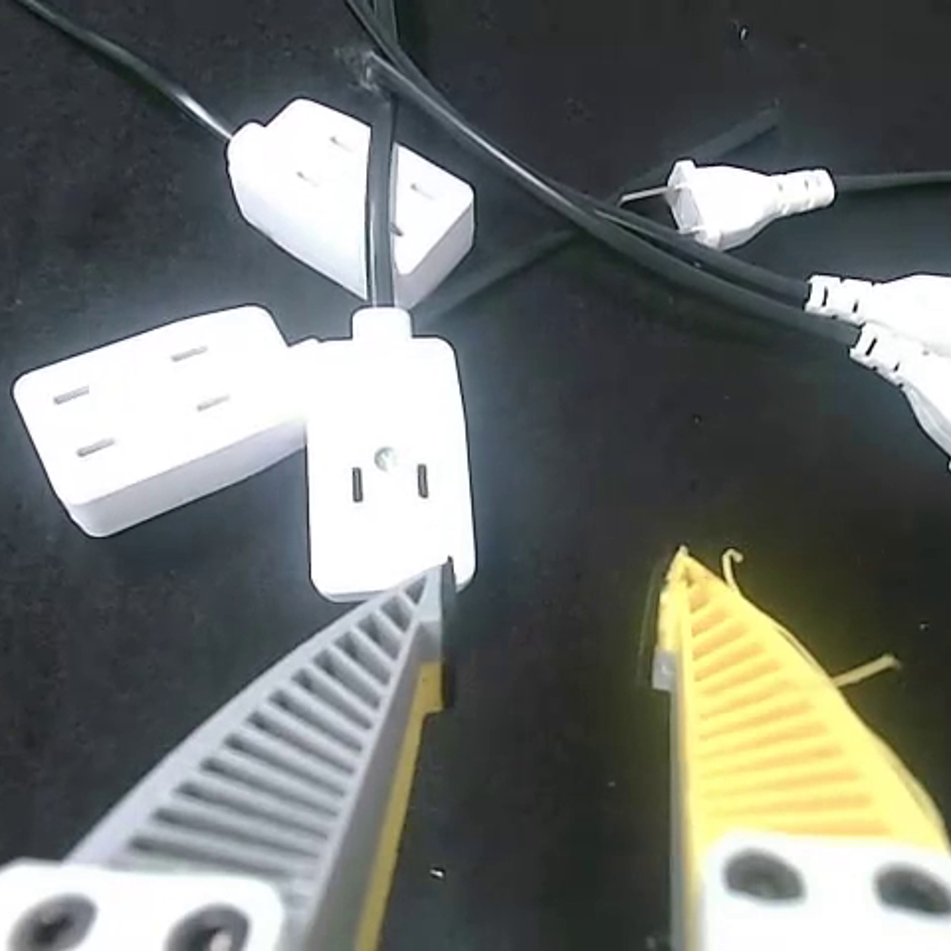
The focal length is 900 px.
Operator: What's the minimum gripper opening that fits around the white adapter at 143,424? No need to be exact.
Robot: approx. 33mm
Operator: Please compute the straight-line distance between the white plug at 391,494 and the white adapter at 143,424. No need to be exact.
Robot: approx. 48mm
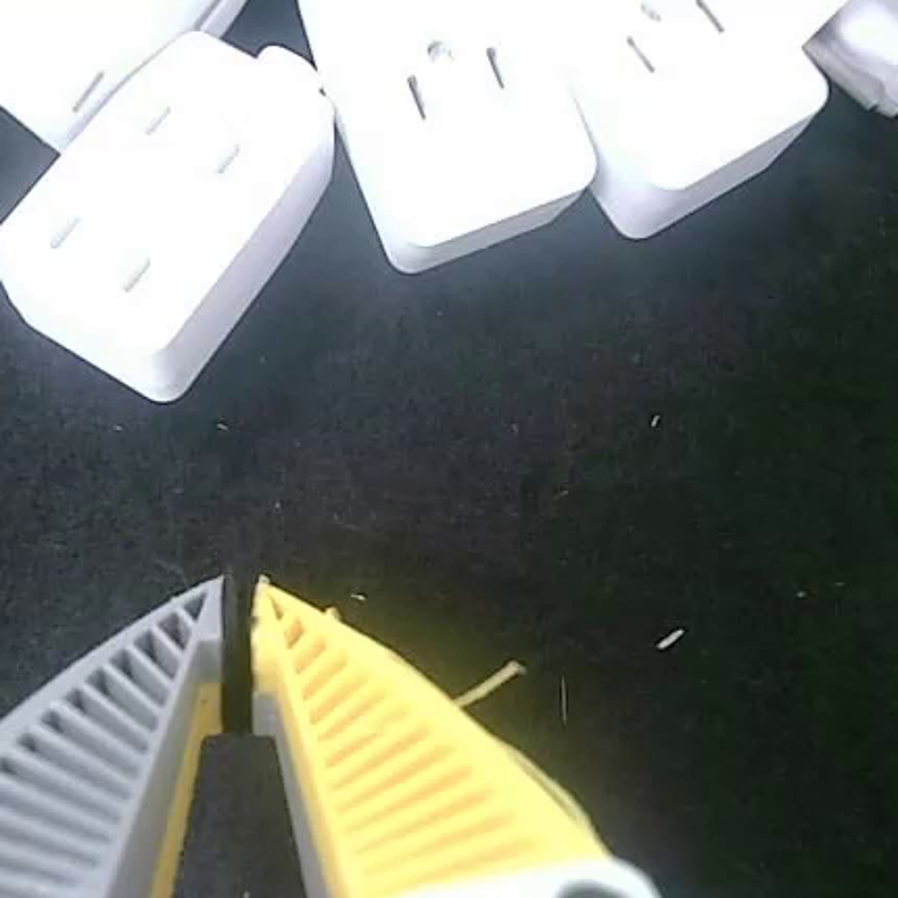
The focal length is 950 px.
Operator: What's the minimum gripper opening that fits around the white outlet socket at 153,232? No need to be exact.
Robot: approx. 31mm
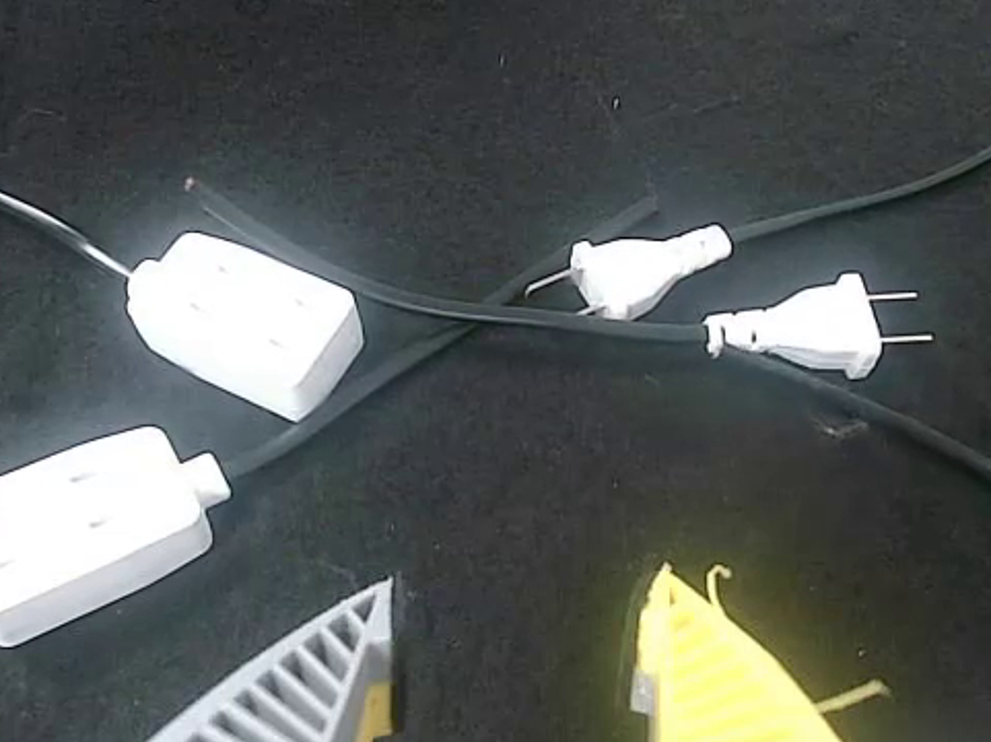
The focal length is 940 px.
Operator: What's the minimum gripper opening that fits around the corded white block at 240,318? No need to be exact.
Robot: approx. 32mm
